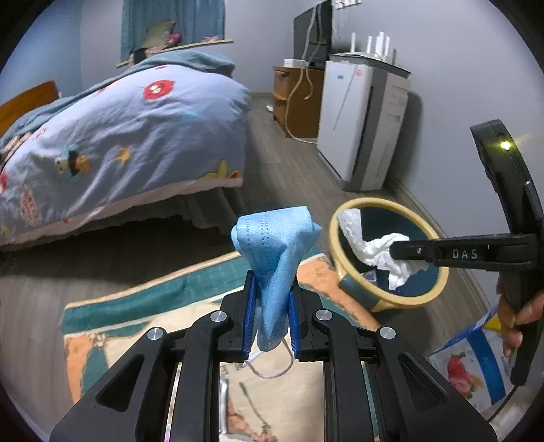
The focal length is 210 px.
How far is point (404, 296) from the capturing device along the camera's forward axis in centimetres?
40.5

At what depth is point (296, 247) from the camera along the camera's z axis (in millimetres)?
103

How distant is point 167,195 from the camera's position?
412 millimetres

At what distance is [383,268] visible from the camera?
7.77 inches

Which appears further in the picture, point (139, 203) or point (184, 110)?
point (139, 203)

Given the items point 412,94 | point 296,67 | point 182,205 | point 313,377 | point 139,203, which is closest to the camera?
point 313,377

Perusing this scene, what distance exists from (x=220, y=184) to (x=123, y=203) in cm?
25.4

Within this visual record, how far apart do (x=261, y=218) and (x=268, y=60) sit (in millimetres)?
3046

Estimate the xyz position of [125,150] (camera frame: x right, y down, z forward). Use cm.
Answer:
(-32.5, -16.4, 35.8)

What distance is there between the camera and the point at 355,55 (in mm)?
569

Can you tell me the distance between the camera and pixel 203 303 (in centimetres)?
28.5

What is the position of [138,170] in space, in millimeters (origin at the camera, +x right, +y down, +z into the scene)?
(-288, -116, 372)

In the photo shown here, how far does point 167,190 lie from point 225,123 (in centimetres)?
18.4

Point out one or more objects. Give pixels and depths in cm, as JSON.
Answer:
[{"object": "patterned rug", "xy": [163, 299], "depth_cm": 27.5}, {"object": "blue quilt", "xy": [119, 136], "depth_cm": 34.5}, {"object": "crumpled blue face mask", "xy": [276, 245], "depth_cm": 10.1}, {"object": "tissue", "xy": [377, 248], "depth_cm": 20.1}, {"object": "white appliance", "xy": [363, 122], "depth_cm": 68.5}]

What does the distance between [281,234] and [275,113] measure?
166.5 centimetres

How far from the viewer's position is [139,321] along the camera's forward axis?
24.7cm

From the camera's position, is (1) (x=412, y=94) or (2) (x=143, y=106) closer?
(2) (x=143, y=106)

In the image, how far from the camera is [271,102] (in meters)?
2.223
